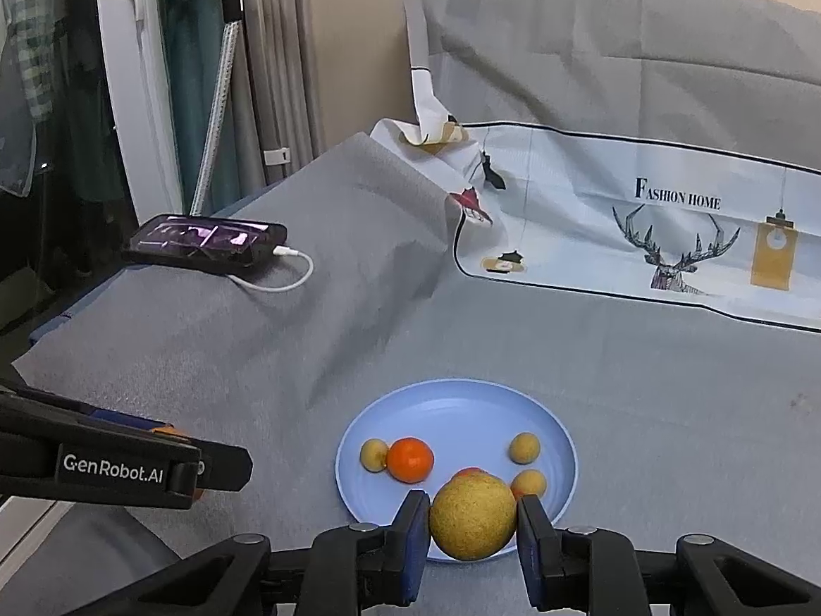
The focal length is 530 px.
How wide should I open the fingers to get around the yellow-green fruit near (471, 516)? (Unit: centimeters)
about 2.1 cm
